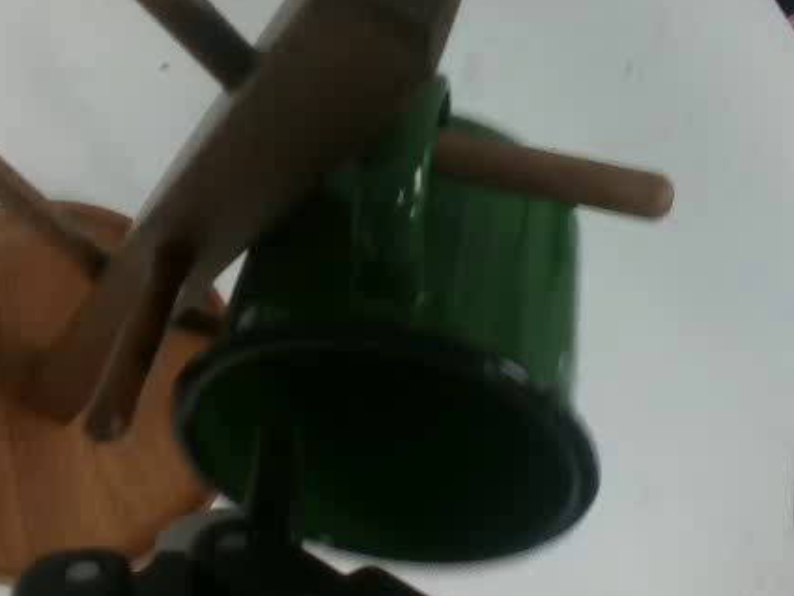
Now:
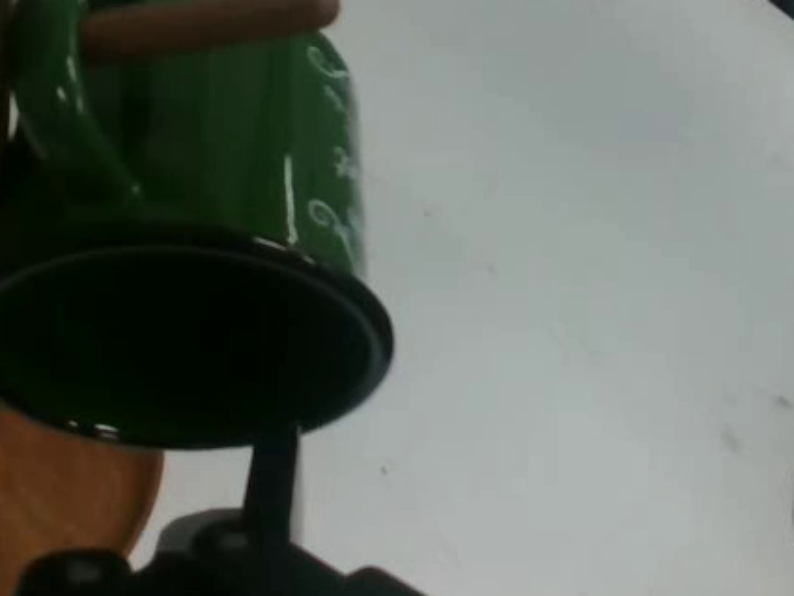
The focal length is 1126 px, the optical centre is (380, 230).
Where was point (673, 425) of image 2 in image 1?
[700, 589]
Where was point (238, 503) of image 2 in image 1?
hidden
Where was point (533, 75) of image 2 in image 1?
[673, 209]
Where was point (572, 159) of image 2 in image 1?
[685, 302]
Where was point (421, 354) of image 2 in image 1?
hidden
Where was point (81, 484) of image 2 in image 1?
[153, 460]
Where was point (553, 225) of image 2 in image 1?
[649, 359]
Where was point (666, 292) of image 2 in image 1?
[732, 459]
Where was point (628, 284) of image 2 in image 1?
[700, 440]
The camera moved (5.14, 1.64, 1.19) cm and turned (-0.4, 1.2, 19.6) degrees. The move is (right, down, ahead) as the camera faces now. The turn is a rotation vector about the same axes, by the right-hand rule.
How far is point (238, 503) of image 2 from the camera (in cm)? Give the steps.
Match in image 1: hidden, so can't triangulate
Estimated depth ≈ 46.0 cm
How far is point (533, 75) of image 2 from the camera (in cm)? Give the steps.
Match in image 1: (673, 209)
Lens distortion: small
Without the rotation = (673, 209) rotated by (0.4, -1.2, -19.6) degrees = (623, 109)
Shift in x = 623 - 533 = 90 px
Pixels from centre = 623 - 380 = 243 px
Depth = (focal length * move right - pixels from centre * move ahead) / shift = (1126 * 5.14 - 243 * 1.19) / 90 = (5787.64 - 289.17) / 90 = 5498.47 / 90 = 61.1 cm
